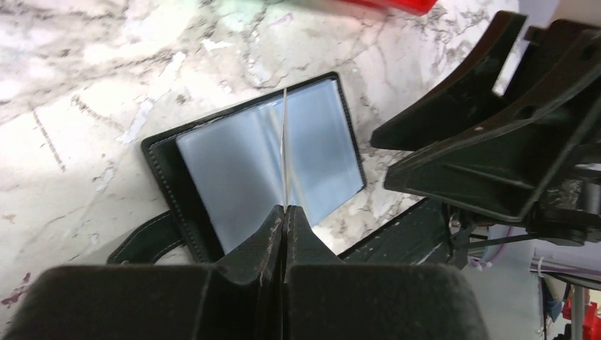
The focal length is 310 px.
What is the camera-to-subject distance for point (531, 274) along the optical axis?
2.193 feet

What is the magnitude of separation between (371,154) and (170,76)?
0.186 metres

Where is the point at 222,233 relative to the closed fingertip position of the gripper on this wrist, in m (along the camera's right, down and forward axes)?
(-0.042, 0.017, 0.035)

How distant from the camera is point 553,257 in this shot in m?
0.642

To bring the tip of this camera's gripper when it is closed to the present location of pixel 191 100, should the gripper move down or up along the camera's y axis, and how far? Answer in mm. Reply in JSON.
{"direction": "up", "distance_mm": 61}

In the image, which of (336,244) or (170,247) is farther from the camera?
(336,244)

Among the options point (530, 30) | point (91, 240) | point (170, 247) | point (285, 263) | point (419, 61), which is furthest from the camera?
point (419, 61)

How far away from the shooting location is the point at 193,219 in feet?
0.567

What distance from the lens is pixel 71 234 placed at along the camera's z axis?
0.144 meters

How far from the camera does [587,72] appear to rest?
0.440 feet

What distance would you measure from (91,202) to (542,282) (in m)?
0.928

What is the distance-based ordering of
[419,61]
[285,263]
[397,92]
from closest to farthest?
[285,263]
[397,92]
[419,61]

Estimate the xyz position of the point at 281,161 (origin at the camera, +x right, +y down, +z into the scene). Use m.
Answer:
(-0.015, -0.009, 0.211)

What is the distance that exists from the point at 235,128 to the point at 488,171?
0.491 ft

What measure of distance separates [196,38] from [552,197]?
0.404 metres

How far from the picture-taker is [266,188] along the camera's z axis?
202mm

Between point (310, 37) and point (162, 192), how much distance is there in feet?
0.513

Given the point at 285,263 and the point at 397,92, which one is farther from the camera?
the point at 397,92

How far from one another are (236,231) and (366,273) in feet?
0.542

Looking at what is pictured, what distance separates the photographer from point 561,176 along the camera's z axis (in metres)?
0.169

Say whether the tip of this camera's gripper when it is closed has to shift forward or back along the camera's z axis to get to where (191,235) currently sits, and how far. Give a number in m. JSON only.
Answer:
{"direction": "forward", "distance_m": 0.023}

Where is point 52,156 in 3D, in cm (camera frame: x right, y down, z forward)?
(-11.4, -0.8, 13.8)

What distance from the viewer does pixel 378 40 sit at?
0.947ft

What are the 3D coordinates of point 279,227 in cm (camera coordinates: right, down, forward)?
(-0.9, 1.9, 11.2)

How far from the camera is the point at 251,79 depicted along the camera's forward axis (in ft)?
0.664

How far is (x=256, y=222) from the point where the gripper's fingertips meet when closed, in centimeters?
5.6
